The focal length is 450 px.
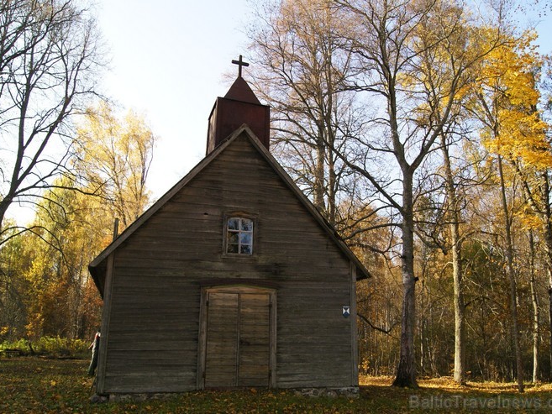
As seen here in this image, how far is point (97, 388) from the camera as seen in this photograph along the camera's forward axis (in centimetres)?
1166

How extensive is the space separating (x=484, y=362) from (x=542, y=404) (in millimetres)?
15246

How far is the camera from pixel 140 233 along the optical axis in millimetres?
12811

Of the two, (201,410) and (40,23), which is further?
(40,23)

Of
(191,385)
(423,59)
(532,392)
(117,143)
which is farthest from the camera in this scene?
(117,143)

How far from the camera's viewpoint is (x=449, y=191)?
686 inches

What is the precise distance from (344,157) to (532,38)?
9521 mm

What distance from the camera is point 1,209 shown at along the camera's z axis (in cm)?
1852

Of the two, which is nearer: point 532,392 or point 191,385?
point 191,385

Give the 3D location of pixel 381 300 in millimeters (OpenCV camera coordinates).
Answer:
(7992, 7038, 33965)

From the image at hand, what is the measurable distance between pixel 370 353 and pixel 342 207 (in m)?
12.3

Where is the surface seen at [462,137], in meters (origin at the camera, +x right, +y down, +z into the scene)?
(6.81, -2.54, 16.35)

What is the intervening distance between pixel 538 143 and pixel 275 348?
1325 cm

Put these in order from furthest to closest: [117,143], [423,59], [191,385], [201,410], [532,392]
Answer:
1. [117,143]
2. [423,59]
3. [532,392]
4. [191,385]
5. [201,410]

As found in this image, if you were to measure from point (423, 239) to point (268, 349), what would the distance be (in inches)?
236

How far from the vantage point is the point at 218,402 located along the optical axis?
36.4ft

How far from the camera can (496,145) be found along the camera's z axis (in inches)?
661

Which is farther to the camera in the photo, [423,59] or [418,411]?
[423,59]

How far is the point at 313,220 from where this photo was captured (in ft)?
46.9

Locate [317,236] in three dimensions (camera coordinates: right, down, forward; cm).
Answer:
(130, 93, 1423)

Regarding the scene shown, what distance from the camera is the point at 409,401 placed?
478 inches

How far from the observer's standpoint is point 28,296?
3483cm

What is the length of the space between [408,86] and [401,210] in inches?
240
